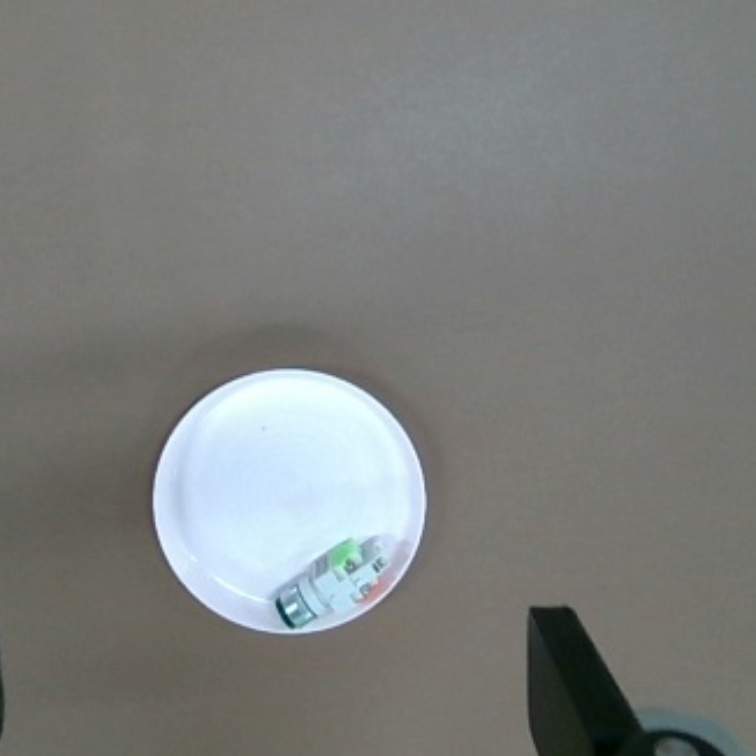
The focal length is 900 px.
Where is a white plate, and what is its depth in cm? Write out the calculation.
Location: (288, 464)
Edges: (154, 500), (425, 500)
Apparent span = 425 - 154 = 271 px
Physical span ≈ 18.5 cm
Depth = focal length * physical span / apparent span = 900 * 18.5 / 271 = 61.4 cm
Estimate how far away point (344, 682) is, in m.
0.64
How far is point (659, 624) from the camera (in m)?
0.63
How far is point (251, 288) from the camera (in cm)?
61.1
